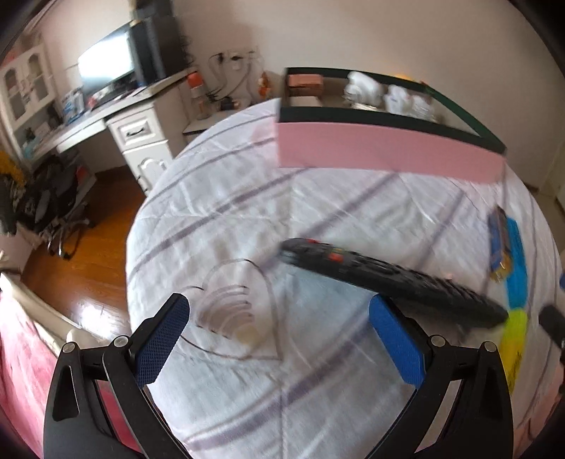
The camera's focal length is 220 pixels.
the black remote at (x=388, y=275) depth ... 9.1 centimeters
more distant of point (x=168, y=263) / point (x=434, y=294) ... Point (x=168, y=263)
true distance the black remote at (x=388, y=275) to point (x=182, y=231) ... 13.7 centimeters
deeper of point (x=182, y=231) and point (x=207, y=171) ... Point (x=207, y=171)
estimated depth of point (x=262, y=411) ... 7.7 centimeters
estimated depth of point (x=443, y=176) ... 17.7 centimeters
point (x=232, y=356) depth (from camera) ... 9.6 centimeters
d(point (x=434, y=294), point (x=262, y=411)) ... 9.9 centimeters
